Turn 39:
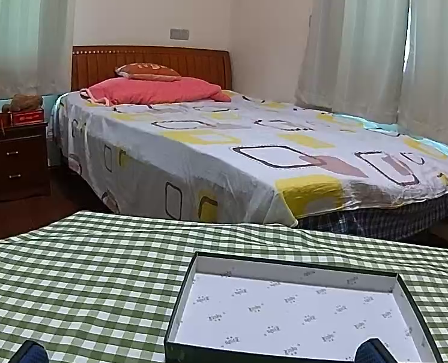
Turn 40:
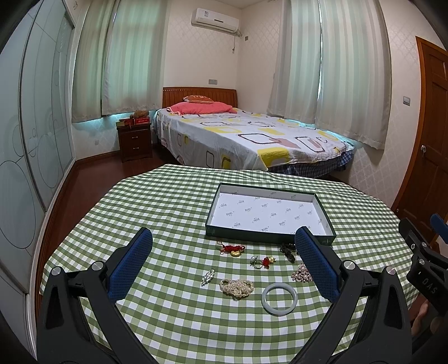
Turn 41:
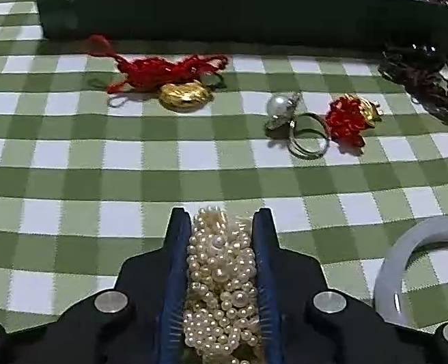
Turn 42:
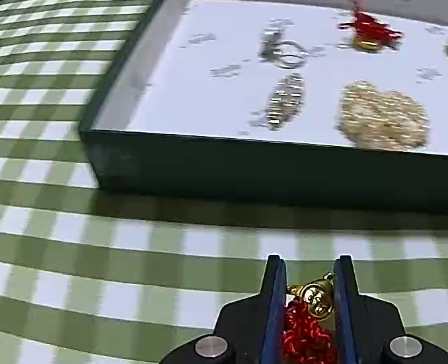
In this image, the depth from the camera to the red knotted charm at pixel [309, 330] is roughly 0.11 meters.
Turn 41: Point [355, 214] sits 0.15 meters from the camera.
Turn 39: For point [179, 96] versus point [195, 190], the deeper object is point [179, 96].
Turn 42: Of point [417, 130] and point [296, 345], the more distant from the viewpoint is point [417, 130].
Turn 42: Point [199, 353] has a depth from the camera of 0.08 meters.
